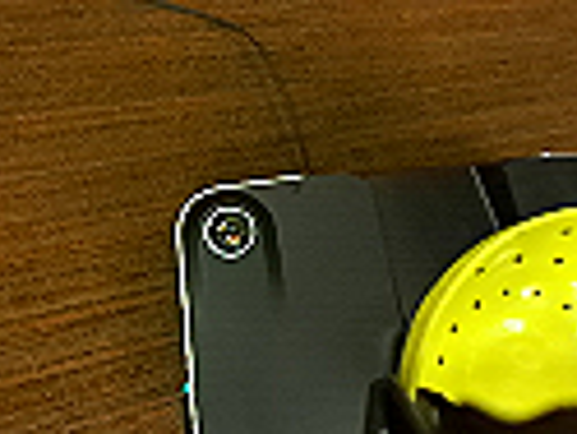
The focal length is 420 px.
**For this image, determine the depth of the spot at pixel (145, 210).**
The spot at pixel (145, 210) sits about 73.6 centimeters away.

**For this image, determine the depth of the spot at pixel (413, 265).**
The spot at pixel (413, 265) sits about 52.4 centimeters away.

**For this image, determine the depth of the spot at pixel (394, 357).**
The spot at pixel (394, 357) sits about 44.7 centimeters away.

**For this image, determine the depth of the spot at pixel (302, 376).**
The spot at pixel (302, 376) sits about 43.5 centimeters away.

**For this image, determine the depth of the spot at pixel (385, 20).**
The spot at pixel (385, 20) sits about 87.5 centimeters away.

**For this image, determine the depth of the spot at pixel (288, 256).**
The spot at pixel (288, 256) sits about 46.5 centimeters away.

